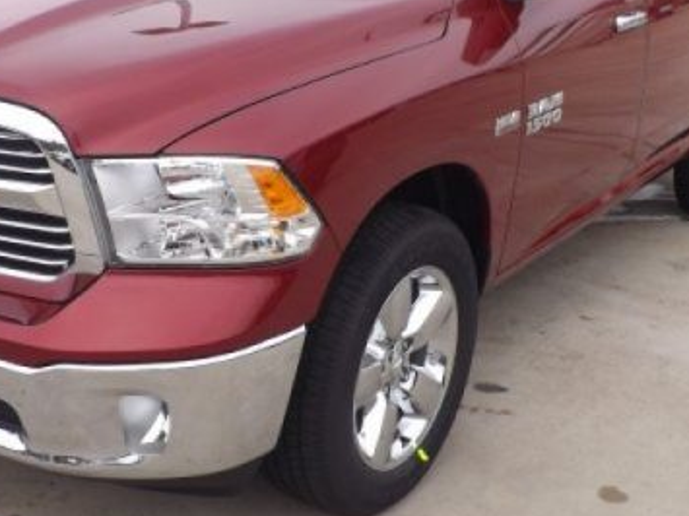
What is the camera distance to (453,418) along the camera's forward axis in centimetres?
352

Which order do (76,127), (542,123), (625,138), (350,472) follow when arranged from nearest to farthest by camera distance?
(76,127) → (350,472) → (542,123) → (625,138)

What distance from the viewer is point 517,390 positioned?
13.4 ft

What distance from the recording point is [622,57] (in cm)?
426

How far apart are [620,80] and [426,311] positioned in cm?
148

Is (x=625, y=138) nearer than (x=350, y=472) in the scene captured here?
No

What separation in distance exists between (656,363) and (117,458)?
7.85 feet

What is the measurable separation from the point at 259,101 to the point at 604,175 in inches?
79.5

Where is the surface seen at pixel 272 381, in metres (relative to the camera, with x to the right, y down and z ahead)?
(-0.16, 0.27, 2.69)

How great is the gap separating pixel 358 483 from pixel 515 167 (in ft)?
3.65

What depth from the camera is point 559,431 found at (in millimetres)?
3821

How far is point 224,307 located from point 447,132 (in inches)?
36.6

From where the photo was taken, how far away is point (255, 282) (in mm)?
2610

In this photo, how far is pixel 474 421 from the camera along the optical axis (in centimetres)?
386

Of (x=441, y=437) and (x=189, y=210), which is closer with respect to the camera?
(x=189, y=210)

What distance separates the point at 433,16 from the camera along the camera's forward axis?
128 inches

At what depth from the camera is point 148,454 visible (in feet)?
8.52

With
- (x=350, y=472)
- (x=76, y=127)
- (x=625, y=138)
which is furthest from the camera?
(x=625, y=138)

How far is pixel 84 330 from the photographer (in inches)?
98.9

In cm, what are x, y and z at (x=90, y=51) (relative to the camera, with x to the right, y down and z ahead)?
(-59, -48, 273)

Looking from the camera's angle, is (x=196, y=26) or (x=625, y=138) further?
(x=625, y=138)

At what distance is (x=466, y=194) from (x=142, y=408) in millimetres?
1347

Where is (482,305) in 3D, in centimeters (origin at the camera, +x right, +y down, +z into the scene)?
(54, 18, 482)
